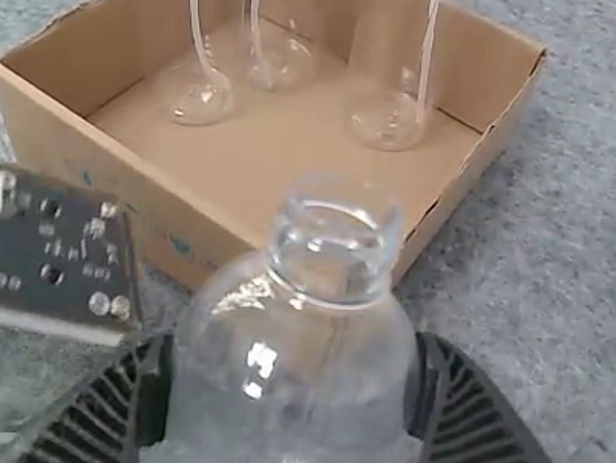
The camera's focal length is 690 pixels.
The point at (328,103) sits 32.7 cm from the camera.
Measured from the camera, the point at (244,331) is 12.3 cm away.
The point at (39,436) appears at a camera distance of 9.6 cm.
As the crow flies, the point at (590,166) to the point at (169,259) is 19.9 cm.
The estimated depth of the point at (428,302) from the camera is 26.9 cm.
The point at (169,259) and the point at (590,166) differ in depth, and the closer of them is the point at (169,259).
